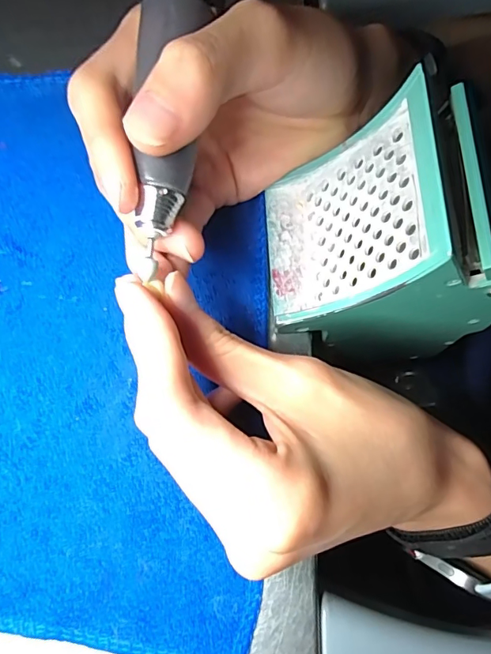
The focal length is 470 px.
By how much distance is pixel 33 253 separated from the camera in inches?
9.35

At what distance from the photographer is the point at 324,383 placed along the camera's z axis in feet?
0.537

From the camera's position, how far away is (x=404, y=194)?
18.7cm

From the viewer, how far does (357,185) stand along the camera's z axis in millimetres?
209

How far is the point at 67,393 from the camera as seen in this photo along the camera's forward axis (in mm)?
217

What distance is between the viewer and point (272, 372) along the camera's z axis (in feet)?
0.545

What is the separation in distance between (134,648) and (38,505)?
0.072 m

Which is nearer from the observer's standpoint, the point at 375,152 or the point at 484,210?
the point at 484,210

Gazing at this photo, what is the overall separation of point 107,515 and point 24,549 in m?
0.037

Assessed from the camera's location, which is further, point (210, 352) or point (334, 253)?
point (334, 253)

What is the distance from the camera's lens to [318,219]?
225mm

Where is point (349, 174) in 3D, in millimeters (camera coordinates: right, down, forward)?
(46, -65, 213)

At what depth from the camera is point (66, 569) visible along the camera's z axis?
0.194 m

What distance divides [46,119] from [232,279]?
0.414ft

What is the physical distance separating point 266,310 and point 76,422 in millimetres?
101

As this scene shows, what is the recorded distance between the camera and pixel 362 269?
0.199 meters

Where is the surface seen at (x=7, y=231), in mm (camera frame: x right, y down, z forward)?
(-113, -44, 241)

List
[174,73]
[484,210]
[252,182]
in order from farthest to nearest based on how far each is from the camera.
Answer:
[252,182] → [484,210] → [174,73]

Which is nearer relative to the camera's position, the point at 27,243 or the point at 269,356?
the point at 269,356

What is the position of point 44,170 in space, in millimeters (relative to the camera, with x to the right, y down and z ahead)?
(-98, -75, 251)

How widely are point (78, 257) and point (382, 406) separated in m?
0.159

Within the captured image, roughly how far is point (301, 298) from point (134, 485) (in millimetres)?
113

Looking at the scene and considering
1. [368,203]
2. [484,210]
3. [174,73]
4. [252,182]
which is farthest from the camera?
[252,182]
